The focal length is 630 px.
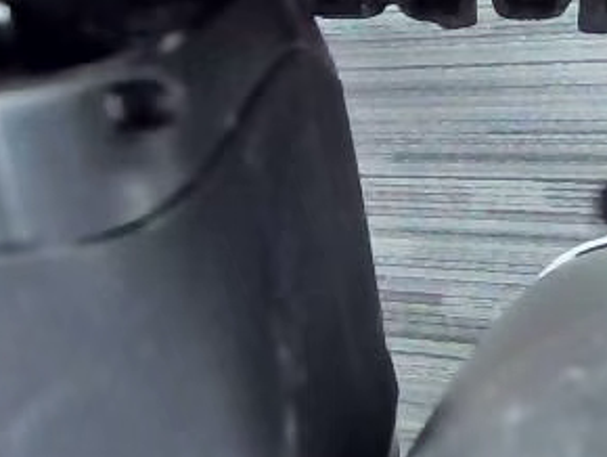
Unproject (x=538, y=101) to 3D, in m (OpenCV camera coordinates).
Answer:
(0.233, -0.124, 0.593)

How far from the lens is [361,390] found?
7.1cm

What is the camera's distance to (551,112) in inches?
23.13

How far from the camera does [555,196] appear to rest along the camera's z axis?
59.4cm

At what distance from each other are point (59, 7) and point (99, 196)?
0.064ft

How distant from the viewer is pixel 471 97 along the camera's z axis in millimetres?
628

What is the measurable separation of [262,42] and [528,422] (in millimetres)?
43

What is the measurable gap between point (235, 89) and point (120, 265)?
1.7 cm

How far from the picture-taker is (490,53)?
2.010ft

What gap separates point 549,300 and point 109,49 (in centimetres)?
5.7

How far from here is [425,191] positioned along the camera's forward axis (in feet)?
2.178

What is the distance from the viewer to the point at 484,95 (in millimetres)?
621

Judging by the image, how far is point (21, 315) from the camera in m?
0.055

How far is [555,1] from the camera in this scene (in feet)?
0.282

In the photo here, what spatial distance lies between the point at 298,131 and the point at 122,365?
0.080 ft

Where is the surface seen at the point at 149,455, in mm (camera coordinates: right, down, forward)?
(-12, 18, 60)

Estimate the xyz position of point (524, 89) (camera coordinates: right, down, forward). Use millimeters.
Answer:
(220, -138, 599)

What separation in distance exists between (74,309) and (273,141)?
0.020m
